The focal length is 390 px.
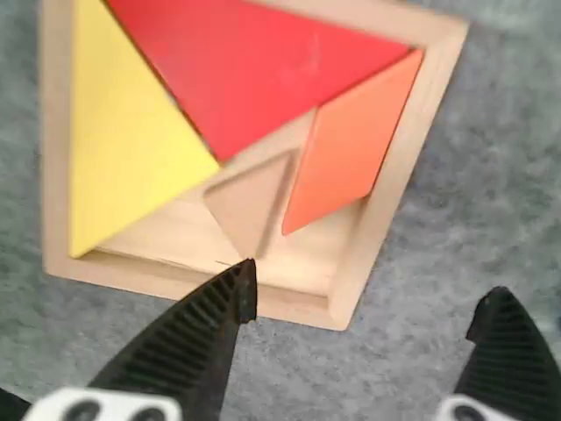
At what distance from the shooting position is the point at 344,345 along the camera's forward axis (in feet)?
0.586

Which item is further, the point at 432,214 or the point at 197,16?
the point at 432,214

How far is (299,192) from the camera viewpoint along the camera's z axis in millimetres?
137

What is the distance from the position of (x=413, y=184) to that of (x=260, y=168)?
0.056m

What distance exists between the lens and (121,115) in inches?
4.92

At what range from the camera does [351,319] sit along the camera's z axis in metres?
0.172

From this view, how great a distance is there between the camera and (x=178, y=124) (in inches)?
4.94

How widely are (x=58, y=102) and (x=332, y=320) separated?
12.5 centimetres

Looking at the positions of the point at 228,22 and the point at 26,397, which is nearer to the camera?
the point at 228,22

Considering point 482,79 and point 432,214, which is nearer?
point 482,79

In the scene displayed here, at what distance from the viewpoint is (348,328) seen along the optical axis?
0.572 ft

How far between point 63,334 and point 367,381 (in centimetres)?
14.1

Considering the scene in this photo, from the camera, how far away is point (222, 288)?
0.358 ft

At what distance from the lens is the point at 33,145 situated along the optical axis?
0.457ft

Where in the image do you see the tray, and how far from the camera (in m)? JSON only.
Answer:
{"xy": [399, 157], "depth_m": 0.130}

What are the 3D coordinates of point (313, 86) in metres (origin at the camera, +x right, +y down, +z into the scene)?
(0.007, -0.038, 0.121)

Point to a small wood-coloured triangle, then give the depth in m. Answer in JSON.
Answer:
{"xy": [250, 201], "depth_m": 0.146}

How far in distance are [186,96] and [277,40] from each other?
1.28 inches

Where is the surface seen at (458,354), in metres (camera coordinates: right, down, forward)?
(0.077, 0.065, 0.180)
